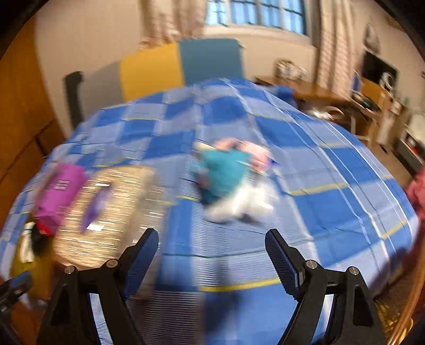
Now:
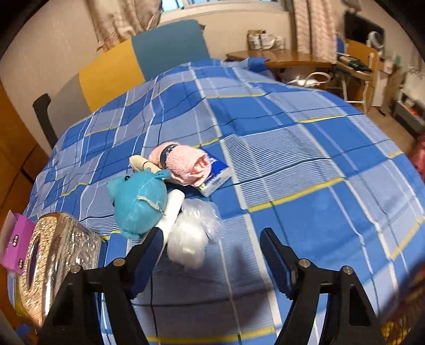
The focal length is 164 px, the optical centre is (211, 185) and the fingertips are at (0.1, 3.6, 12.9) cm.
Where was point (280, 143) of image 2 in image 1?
[305, 157]
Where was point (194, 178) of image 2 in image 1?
[258, 164]
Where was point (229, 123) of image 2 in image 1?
[269, 136]
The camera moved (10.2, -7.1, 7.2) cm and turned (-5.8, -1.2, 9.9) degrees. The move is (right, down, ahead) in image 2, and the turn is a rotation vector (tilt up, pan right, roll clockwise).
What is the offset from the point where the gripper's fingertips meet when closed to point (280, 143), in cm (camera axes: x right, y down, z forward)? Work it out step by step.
Same point in image 1: (305, 157)
Lens distortion: too large to triangulate
Depth by eye ≈ 26.6 cm
Right of the camera ≈ 12.2 cm
Down from the camera ≈ -7.5 cm
From the fingertips = (right, down, depth) - fingertips = (12.2, -7.5, 26.6) - (0.1, 3.6, 12.9) = (12.1, -11.1, 13.7) cm
Between the fingers? no
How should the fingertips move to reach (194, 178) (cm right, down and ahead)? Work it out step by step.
Same point in image 1: (258, 164)
Lens distortion: small
With the camera's turn undone = (258, 164) rotated by (5.8, 1.2, -9.9) degrees = (257, 138)
Parallax in x = 257 - 194 = 63 px
Pixels from centre = 257 - 211 = 46 px
Depth = (focal length · move right - pixels from centre · move ahead) / parallax = (164 · 10.2 - 46 · 7.2) / 63 = (1672.8 - 331.2) / 63 = 1341.6 / 63 = 21.3 cm
Right of the camera = (x - centre x) · depth / focal length = (194 - 211) · 21.3 / 164 = -2.2 cm
Down from the camera = (y - centre y) · depth / focal length = (178 - 185) · 21.3 / 164 = -0.9 cm
From the fingertips = (right, down, depth) - fingertips = (-2.2, -0.9, 21.3) - (0.1, 3.6, 12.9) = (-2.3, -4.5, 8.4) cm
Between the fingers? no
